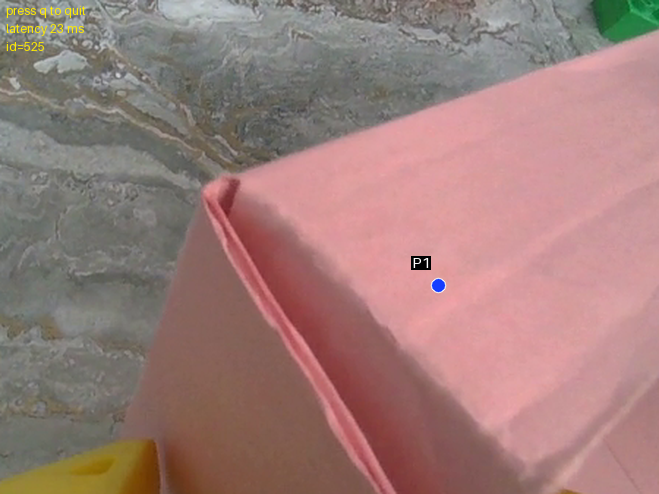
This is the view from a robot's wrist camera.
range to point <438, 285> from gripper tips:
44 millimeters
